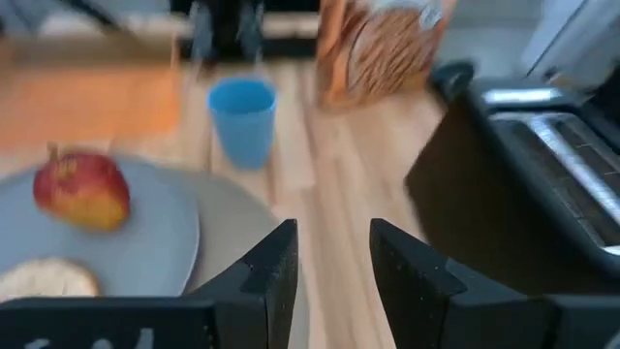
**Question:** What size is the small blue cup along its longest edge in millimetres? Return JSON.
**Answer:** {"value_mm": 111}

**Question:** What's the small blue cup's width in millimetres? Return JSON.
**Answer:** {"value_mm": 66}

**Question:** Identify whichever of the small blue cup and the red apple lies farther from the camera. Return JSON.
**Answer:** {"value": "small blue cup"}

